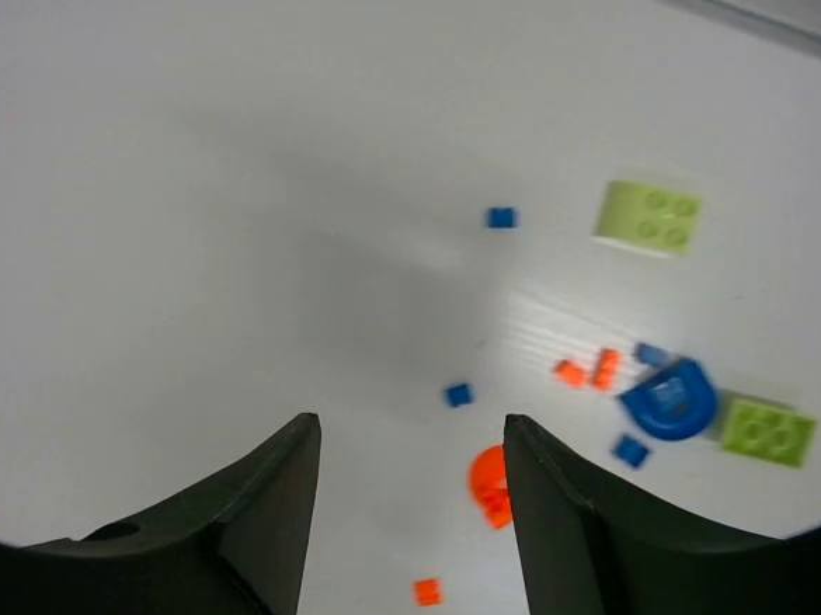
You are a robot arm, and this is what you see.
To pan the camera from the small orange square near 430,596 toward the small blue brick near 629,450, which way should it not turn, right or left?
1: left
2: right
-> 1
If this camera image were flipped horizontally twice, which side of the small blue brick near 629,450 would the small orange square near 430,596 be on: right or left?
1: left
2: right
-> 1
